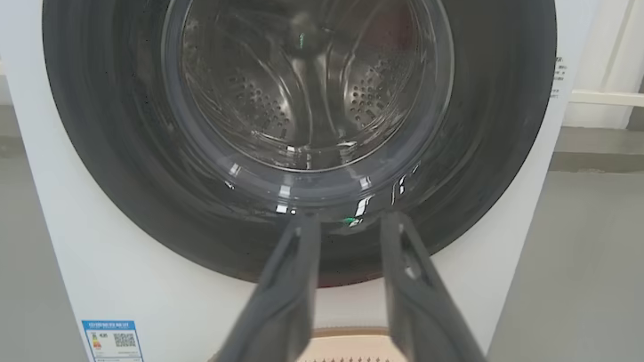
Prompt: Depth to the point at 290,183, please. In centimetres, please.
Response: 52.2cm

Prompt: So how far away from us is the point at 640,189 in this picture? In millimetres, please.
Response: 1232mm

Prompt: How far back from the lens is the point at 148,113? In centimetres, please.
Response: 43.9cm

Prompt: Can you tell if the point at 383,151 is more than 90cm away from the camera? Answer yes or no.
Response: No

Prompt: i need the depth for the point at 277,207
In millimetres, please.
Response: 506mm

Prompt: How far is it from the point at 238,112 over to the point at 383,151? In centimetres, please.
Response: 17.3cm

